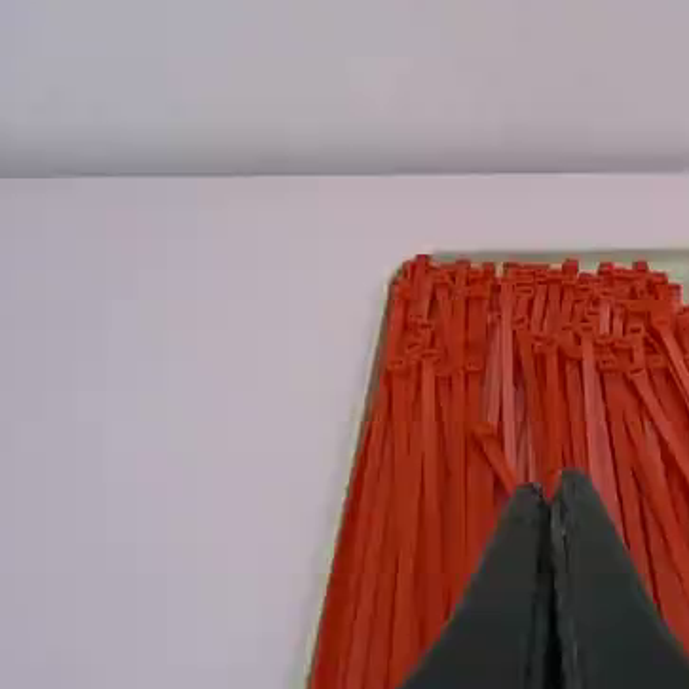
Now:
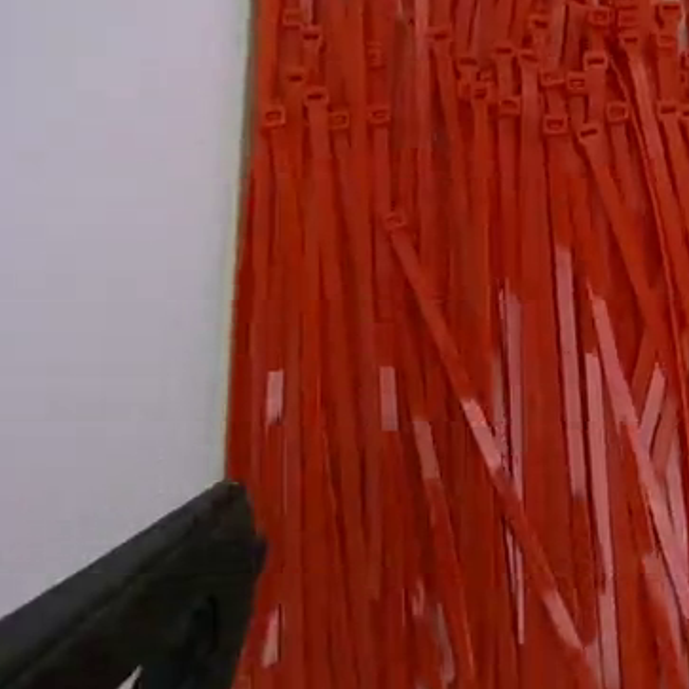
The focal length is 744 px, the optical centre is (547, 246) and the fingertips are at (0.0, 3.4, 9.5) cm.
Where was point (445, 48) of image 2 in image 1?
[523, 328]
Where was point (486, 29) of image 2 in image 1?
[553, 321]
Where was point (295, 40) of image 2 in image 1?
[414, 328]
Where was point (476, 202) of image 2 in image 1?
[549, 416]
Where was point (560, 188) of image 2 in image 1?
[616, 407]
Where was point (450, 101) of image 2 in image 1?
[528, 360]
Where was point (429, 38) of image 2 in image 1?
[512, 326]
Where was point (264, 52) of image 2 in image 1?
[393, 331]
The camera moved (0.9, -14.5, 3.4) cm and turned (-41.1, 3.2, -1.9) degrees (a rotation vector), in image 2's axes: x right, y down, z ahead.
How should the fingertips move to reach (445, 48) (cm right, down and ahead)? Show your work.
Same point in image 1: (523, 328)
Lens distortion: small
With the camera's turn undone = (523, 328) rotated by (41.1, -3.2, 1.9) degrees = (477, -274)
Shift in y = -274 - 48 = -322 px
Pixels from centre = -274 - 246 = -520 px
Depth = (focal length · move down - pixels from centre · move ahead) / shift = (744 · (-14.5) - (-520) · 3.4) / (-322) = (-10788 - (-1768)) / (-322) = -9020 / (-322) = 28.0 cm
Right of the camera = (x - centre x) · depth / focal length = (445 - 547) · 28.0 / 744 = -3.8 cm
Down from the camera = (y - centre y) · depth / focal length = (48 - 246) · 28.0 / 744 = -7.5 cm
Offset = (right, down, depth) - fingertips = (-3.8, -7.5, 28.0) - (0.0, 3.4, 9.5) = (-3.8, -10.9, 18.5) cm
Would the fingertips close on that exact spot? no
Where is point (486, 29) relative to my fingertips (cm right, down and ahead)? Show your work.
Same point in image 1: (553, 321)
Lens distortion: small
With the camera's turn undone = (553, 321) rotated by (41.1, -3.2, 1.9) degrees = (514, -283)
Shift in y = -283 - 29 = -312 px
Pixels from centre = -283 - 246 = -529 px
Depth = (focal length · move down - pixels from centre · move ahead) / shift = (744 · (-14.5) - (-529) · 3.4) / (-312) = (-10788 - (-1798.6)) / (-312) = -8989.4 / (-312) = 28.8 cm
Right of the camera = (x - centre x) · depth / focal length = (486 - 547) · 28.8 / 744 = -2.4 cm
Down from the camera = (y - centre y) · depth / focal length = (29 - 246) · 28.8 / 744 = -8.4 cm
Offset = (right, down, depth) - fingertips = (-2.4, -8.4, 28.8) - (0.0, 3.4, 9.5) = (-2.4, -11.8, 19.3) cm
Would the fingertips close on that exact spot? no
